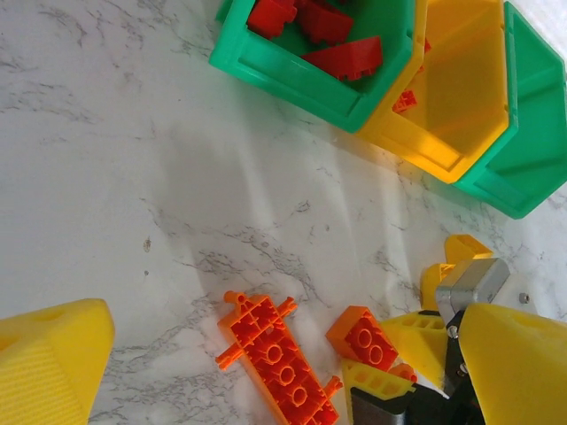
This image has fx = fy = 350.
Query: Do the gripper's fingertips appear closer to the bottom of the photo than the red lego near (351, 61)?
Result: Yes.
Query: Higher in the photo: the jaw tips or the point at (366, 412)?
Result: The jaw tips are higher in the photo.
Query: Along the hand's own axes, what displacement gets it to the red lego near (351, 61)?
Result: The red lego near (351, 61) is 0.041 m to the right, 0.046 m up and 0.180 m forward.
